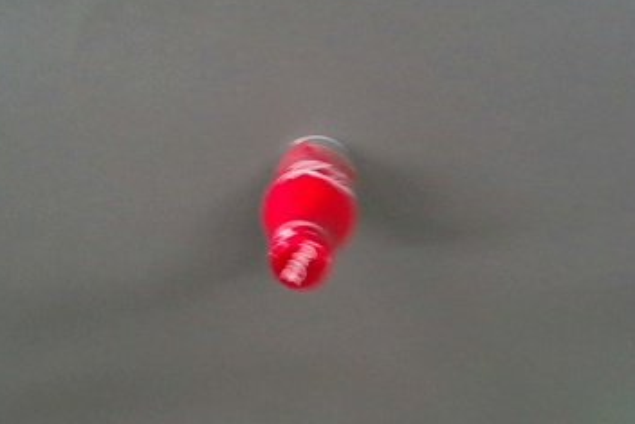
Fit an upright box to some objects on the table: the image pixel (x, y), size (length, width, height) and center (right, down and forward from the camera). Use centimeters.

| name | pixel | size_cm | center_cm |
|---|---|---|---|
| red bottle | [309, 208] | [5.0, 4.5, 17.6] | [-0.4, -0.9, 42.0] |

